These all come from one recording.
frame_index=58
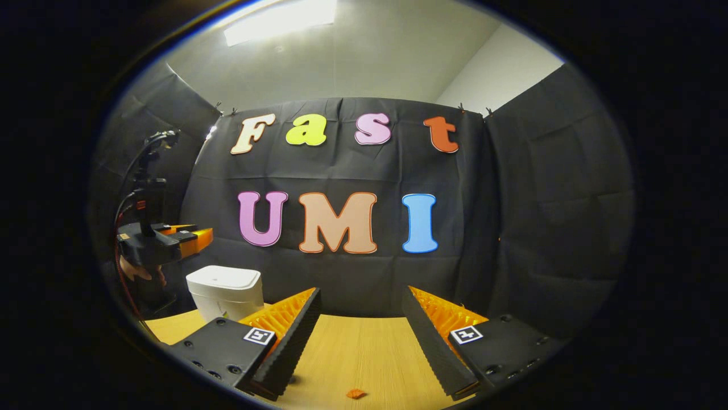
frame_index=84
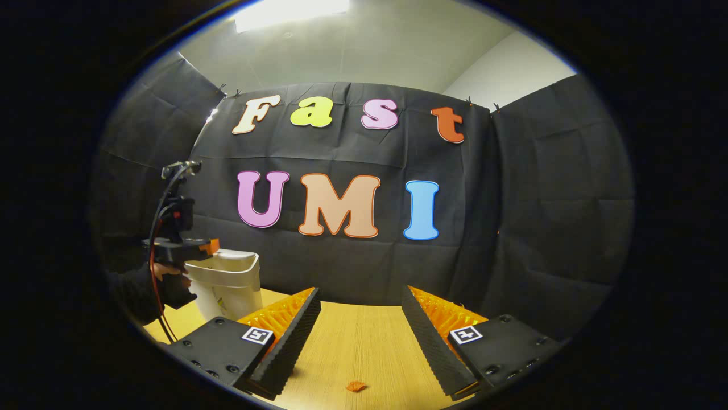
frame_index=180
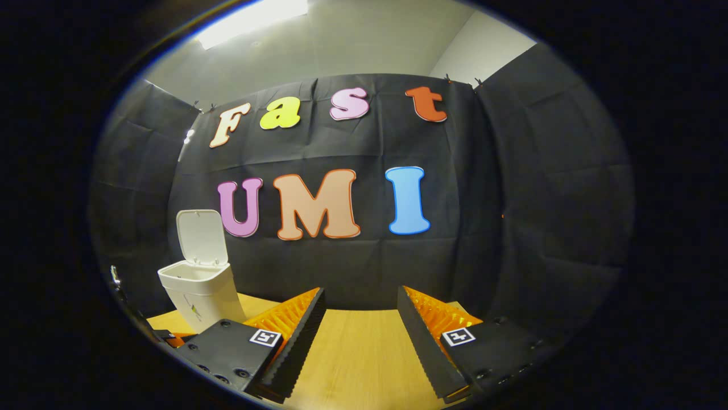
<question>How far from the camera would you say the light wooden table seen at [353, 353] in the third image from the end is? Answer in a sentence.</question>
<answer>That's 44.8 cm.</answer>
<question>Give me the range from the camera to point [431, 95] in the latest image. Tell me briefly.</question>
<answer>Roughly 73.9 cm from the viewpoint.</answer>
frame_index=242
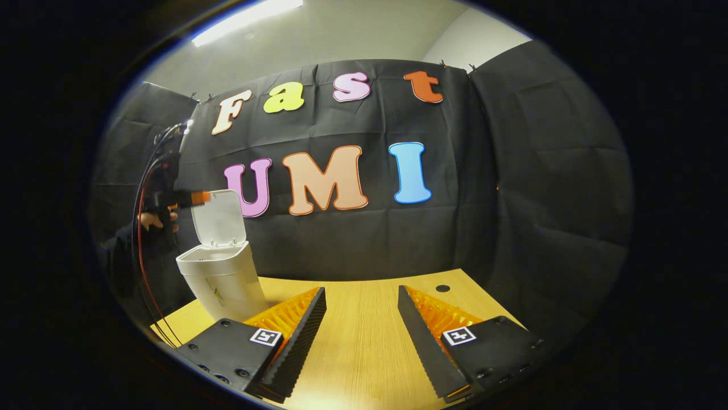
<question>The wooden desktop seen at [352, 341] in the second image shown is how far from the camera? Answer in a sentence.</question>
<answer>I'd say 46.6 cm.</answer>
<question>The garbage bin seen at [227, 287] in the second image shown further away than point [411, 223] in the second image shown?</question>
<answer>no</answer>
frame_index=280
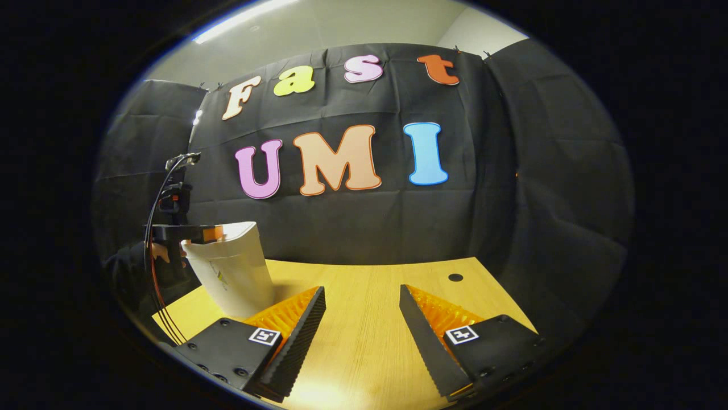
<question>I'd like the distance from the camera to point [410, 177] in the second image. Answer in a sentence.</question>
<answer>The camera is 79.3 cm from point [410, 177] in the second image.</answer>
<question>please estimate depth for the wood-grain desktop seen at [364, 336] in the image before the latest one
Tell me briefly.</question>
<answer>Looks like 40.0 cm.</answer>
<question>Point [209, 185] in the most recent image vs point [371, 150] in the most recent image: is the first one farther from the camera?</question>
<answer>yes</answer>
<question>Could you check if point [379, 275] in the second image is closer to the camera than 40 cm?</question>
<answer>no</answer>
